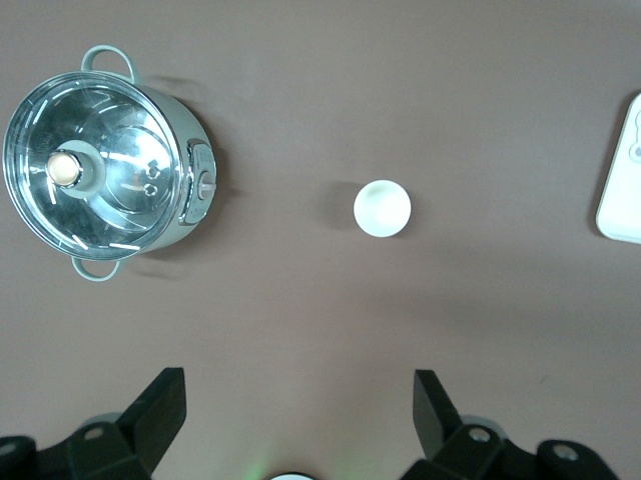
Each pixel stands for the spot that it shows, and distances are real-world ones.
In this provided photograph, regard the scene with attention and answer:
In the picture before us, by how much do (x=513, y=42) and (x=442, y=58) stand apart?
102 millimetres

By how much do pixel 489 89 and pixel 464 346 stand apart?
406mm

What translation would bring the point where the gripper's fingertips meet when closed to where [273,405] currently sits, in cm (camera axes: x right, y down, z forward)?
(-7.8, 22.6, 52.6)

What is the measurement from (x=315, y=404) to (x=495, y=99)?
0.58 m

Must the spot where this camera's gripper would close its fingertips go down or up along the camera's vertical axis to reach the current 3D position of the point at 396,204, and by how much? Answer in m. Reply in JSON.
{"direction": "up", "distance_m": 0.118}

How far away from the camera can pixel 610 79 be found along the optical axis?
21.87 inches

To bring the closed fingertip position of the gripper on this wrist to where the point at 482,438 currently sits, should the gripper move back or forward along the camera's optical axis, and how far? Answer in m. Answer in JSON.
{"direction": "back", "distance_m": 0.062}

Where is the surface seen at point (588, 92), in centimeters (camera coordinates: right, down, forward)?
(38.6, -22.2, 56.1)

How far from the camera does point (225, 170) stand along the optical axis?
2.044ft

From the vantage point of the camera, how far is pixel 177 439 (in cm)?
71.8

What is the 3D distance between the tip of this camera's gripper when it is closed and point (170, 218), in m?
0.40

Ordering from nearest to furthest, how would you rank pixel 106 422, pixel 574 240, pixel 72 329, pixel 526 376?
pixel 106 422
pixel 574 240
pixel 526 376
pixel 72 329

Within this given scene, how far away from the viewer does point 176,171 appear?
0.49 meters

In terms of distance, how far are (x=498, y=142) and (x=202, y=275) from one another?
517 millimetres

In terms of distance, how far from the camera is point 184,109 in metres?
0.56

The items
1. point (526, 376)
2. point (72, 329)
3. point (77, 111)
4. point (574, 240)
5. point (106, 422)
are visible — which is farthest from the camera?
point (72, 329)

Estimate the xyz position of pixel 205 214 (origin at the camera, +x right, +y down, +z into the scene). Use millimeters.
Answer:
(-177, -45, 582)

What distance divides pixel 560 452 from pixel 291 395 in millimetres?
637

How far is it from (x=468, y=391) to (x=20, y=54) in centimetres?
91.6

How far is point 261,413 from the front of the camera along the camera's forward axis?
27.35 inches

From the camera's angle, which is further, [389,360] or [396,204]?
[389,360]

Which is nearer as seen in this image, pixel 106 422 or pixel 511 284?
pixel 106 422

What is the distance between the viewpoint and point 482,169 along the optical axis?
0.59 m

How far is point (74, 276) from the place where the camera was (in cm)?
67.6

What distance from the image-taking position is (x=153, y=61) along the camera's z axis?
602 millimetres

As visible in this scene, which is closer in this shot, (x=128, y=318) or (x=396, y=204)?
(x=396, y=204)

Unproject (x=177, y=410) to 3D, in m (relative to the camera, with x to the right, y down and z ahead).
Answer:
(-0.055, 0.063, 0.146)
